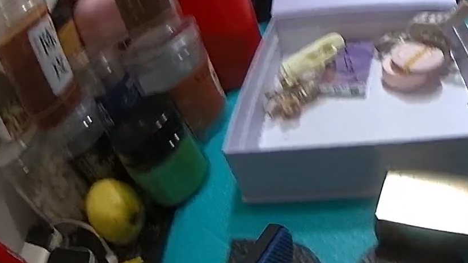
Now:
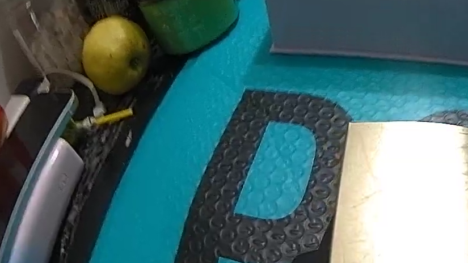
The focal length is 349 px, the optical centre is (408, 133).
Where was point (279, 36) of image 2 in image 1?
[248, 192]
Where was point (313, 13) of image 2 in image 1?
[271, 175]
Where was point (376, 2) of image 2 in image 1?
[319, 163]
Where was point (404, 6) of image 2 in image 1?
[341, 163]
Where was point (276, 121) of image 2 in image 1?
out of view
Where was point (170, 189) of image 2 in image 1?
out of view
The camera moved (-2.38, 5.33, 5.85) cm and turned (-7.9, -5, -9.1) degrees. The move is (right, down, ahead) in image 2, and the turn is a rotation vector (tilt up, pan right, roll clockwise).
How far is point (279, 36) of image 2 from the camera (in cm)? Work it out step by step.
Same point in image 1: (248, 192)
Lens distortion: too large to triangulate
Depth ≈ 20.5 cm
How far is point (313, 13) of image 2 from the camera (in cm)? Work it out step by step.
Same point in image 1: (271, 175)
Lens distortion: too large to triangulate
Depth ≈ 19.3 cm
